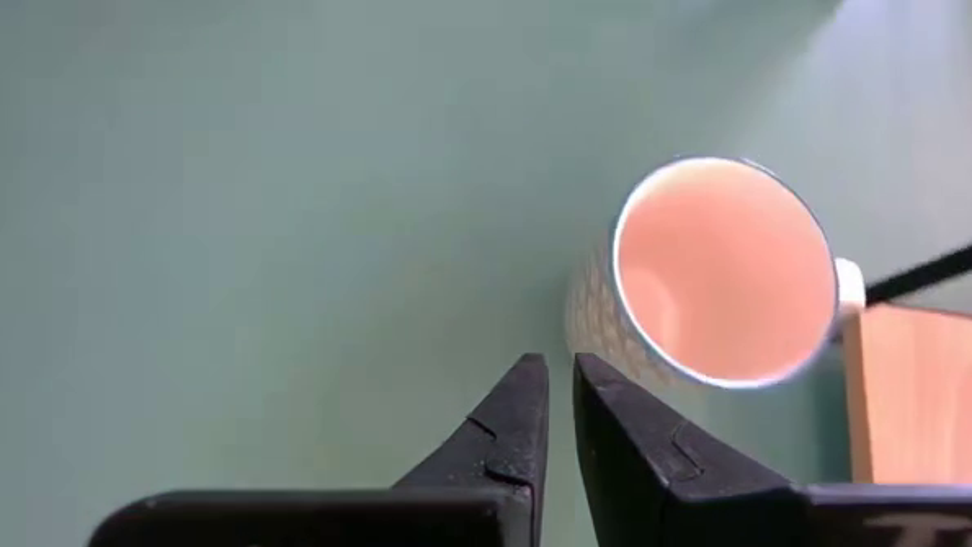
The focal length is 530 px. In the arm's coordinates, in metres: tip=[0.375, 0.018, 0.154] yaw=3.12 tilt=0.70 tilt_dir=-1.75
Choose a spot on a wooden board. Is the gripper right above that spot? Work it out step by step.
Wooden board: at (945, 369)
Spot straight below the gripper: (501, 437)
Error right in the image ≈ 0.214 m
Error up in the image ≈ 0.032 m
Image right, in the arm's axes = (cos(yaw), sin(yaw)) = (cos(3.12), sin(3.12)) = (-1.000, 0.022)
Image up, in the arm's axes = (-sin(yaw), cos(yaw)) = (-0.022, -1.000)
Move = error right × image right + error up × image up = 0.214 × (-1.000, 0.022) + 0.032 × (-0.022, -1.000) = (-0.215, -0.027) m
New position = tip + move = (0.375, 0.018) + (-0.215, -0.027) = (0.160, -0.009) m
Distance to move = √((-0.215)² + (-0.027)²) = 0.217 m
Lined up (within 0.02 m)? 0.217 ≥ 0.02, so no
